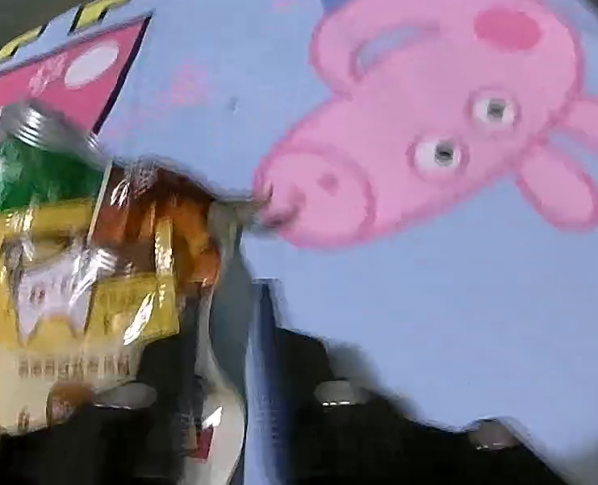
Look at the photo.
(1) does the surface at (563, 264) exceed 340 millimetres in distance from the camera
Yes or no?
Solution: No
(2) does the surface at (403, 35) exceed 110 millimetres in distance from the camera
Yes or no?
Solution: Yes
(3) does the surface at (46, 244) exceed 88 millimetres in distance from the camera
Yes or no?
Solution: Yes
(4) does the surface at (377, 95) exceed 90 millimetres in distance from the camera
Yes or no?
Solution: Yes
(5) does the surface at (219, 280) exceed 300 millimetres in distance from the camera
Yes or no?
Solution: No
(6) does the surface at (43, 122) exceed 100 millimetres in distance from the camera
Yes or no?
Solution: Yes
